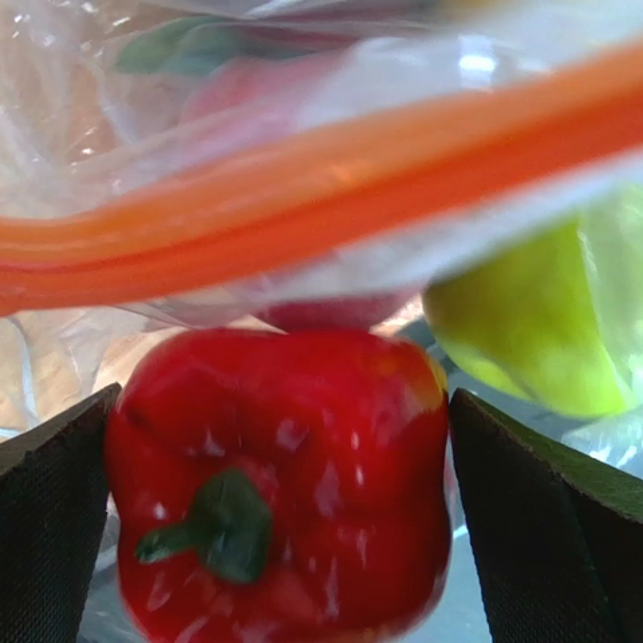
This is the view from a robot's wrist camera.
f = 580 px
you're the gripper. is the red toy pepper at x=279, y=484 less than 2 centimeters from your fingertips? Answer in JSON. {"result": false}
